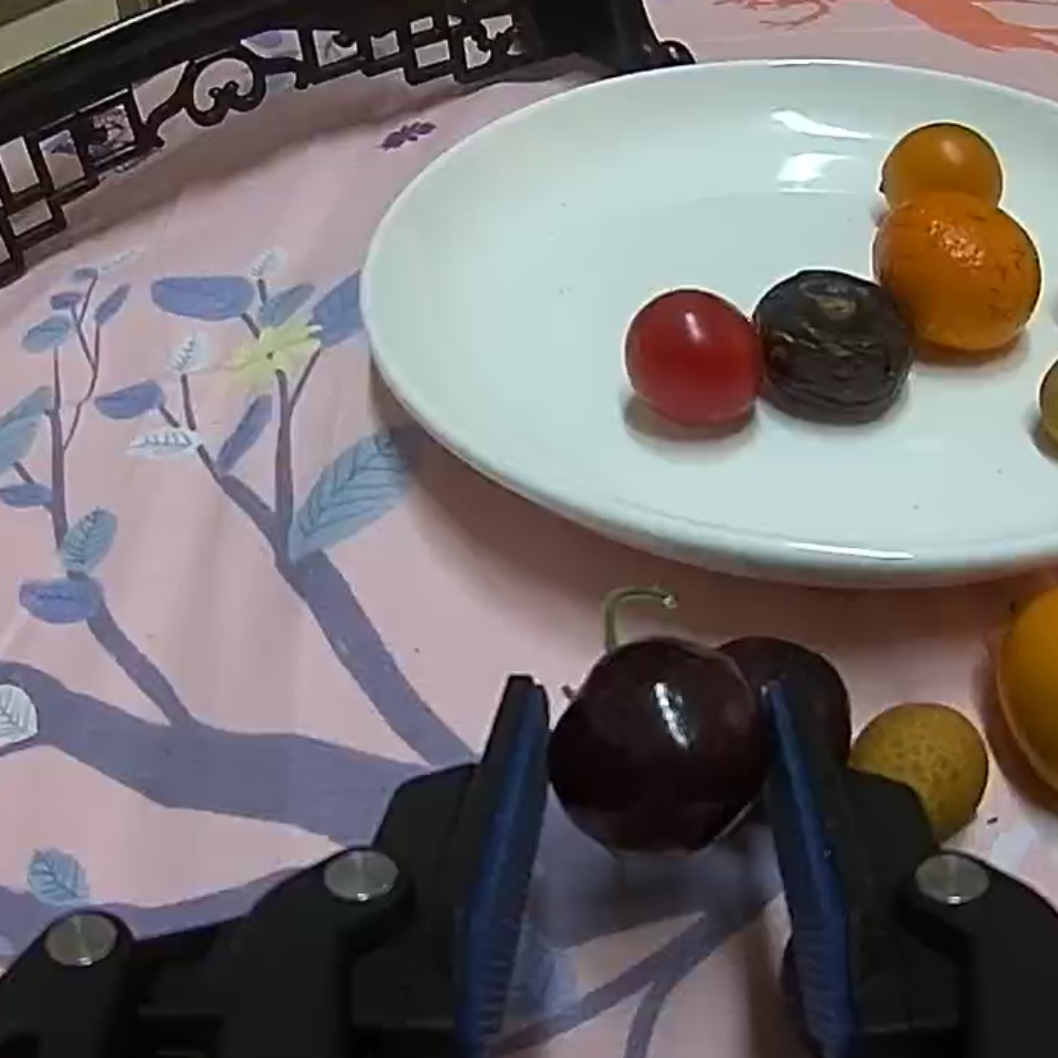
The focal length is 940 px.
Treated as a south-up map, would the dark wrinkled fruit near [831, 331] lie to the north of the small pale yellow fruit near [933, 749]? Answer: no
If a torch held at the camera lights two identical objects, which ends up lit more strongly, the dark wrinkled fruit near [831, 331] or the small pale yellow fruit near [933, 749]? Answer: the small pale yellow fruit
Before grasping, the arm should get the small pale yellow fruit near [933, 749] into the image centre. Should the camera yaw right or left? Answer: right
Suppose we store range-from-camera for the small pale yellow fruit near [933, 749] and the dark wrinkled fruit near [831, 331]. Which gets the minimum of the two ranges, the dark wrinkled fruit near [831, 331] or the small pale yellow fruit near [933, 749]? Answer: the small pale yellow fruit
